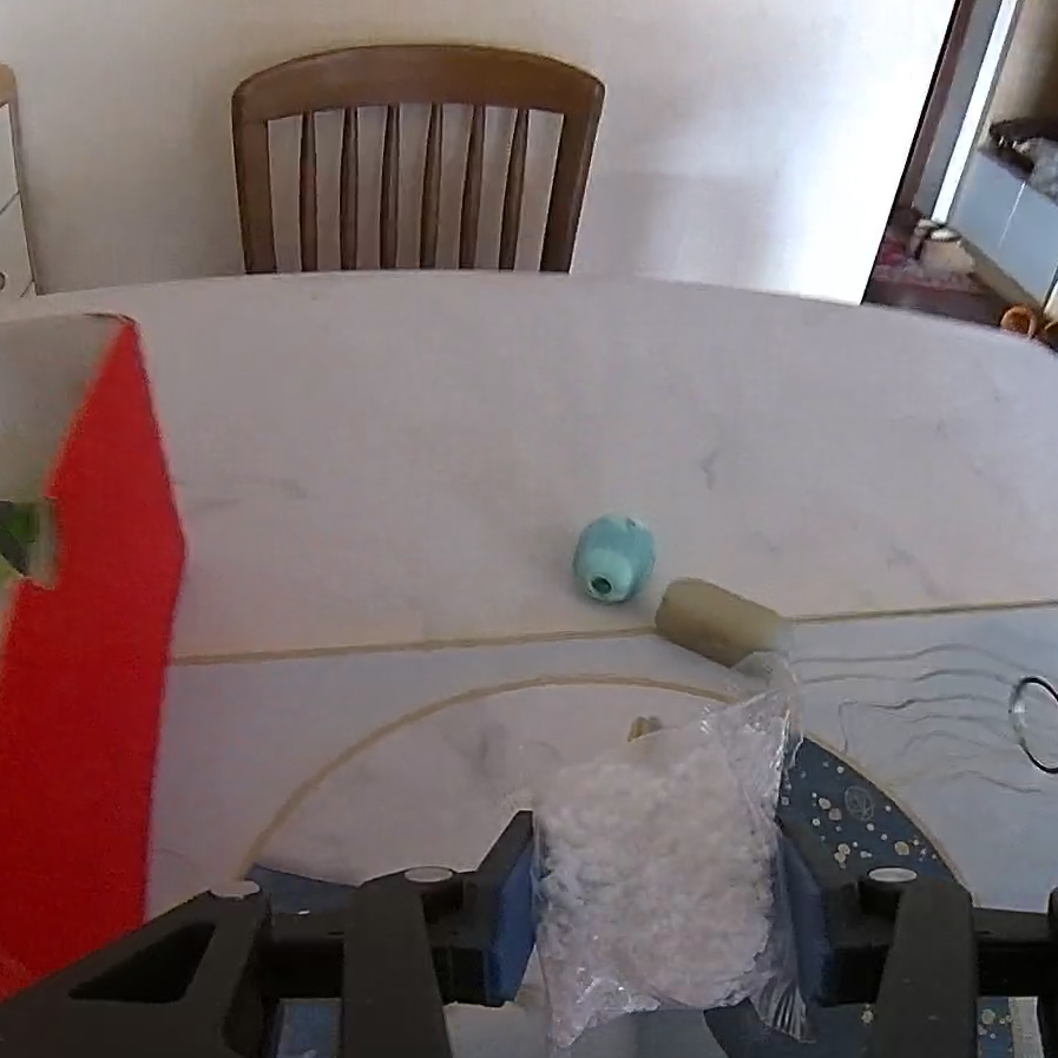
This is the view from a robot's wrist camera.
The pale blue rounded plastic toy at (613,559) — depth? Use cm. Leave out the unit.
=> 33.6
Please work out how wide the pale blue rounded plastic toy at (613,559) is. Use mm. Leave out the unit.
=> 31
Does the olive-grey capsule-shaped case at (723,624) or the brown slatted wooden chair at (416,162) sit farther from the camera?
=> brown slatted wooden chair
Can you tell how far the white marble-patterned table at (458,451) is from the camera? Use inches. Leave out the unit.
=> 15.6
